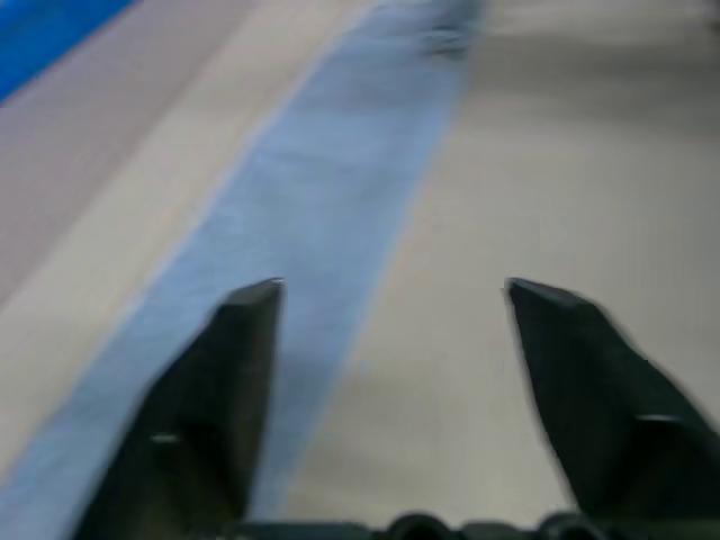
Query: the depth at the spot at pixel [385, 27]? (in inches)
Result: Approx. 14.5 in.
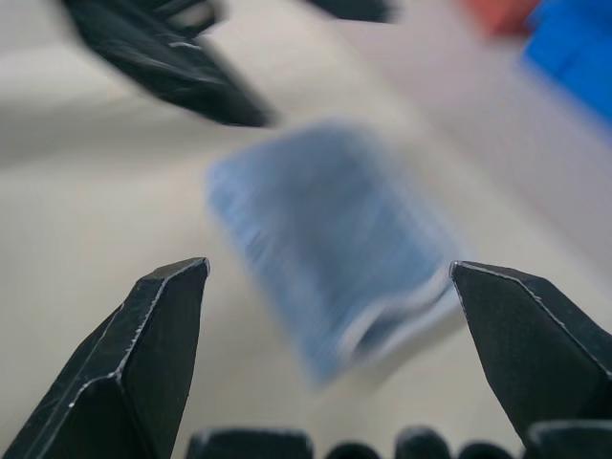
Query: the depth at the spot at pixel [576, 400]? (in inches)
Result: Approx. 2.4 in.
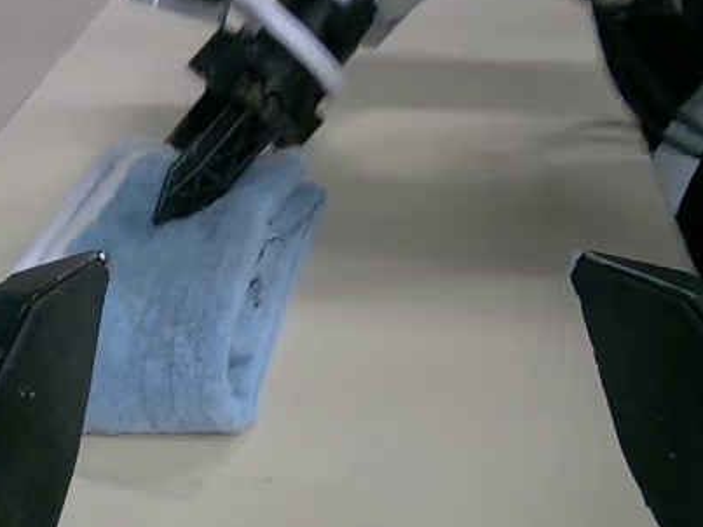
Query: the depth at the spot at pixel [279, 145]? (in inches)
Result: Approx. 13.5 in.
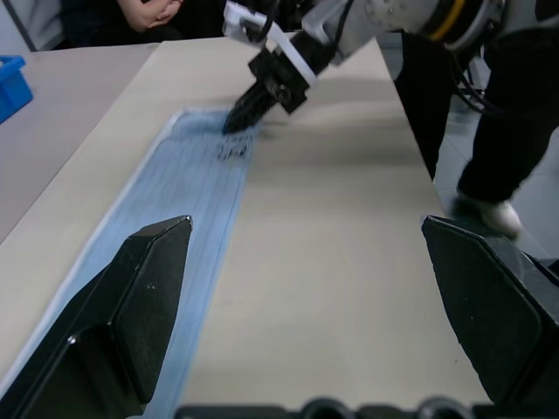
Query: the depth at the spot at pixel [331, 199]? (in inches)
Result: Approx. 12.1 in.
